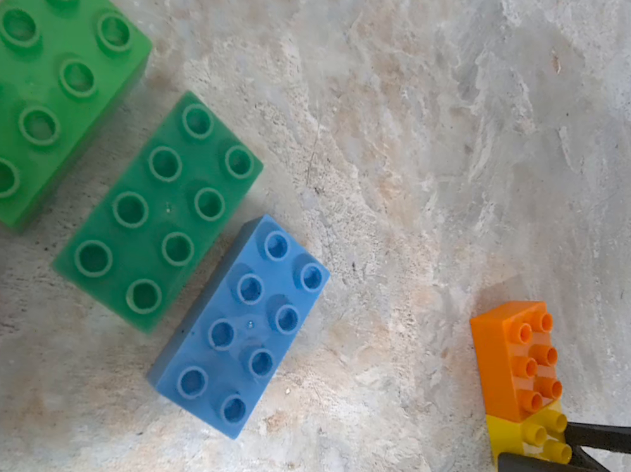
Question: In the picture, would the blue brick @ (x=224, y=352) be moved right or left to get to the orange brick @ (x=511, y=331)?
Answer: Right

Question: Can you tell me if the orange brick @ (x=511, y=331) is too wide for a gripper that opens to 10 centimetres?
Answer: Nope

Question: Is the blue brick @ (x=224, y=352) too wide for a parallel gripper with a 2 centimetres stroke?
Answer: Yep

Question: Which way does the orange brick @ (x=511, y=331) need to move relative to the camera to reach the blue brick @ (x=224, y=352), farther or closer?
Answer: Closer

